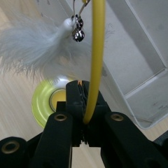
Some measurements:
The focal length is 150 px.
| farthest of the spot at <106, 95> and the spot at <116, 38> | The spot at <116, 38>. |
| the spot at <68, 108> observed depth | 3.3 in. |
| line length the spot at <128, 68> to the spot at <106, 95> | 8.2 in. |
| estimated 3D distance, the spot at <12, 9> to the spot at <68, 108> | 17.8 in. |
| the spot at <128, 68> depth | 19.0 in. |
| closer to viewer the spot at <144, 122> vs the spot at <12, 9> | The spot at <144, 122>. |
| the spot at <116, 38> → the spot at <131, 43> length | 2.0 in. |
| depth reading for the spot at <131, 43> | 19.4 in. |
